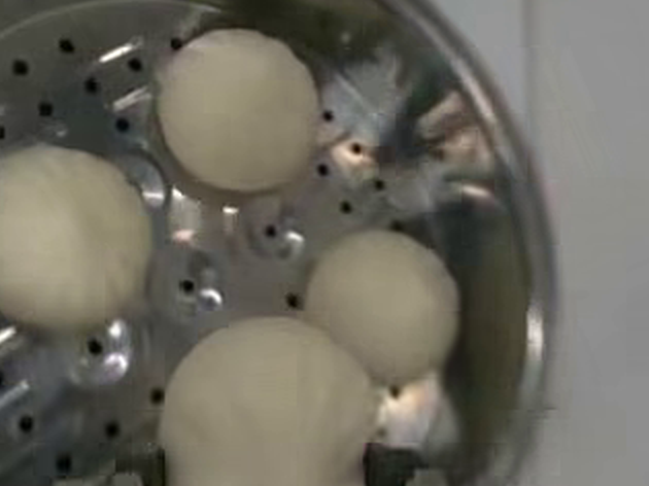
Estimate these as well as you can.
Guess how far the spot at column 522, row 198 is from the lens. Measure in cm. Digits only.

32.4

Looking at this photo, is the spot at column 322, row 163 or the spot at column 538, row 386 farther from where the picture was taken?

spot at column 322, row 163

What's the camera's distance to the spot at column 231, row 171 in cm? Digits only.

31.5

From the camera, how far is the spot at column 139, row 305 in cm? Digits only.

30.1

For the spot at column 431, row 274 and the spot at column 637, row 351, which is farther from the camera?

spot at column 637, row 351

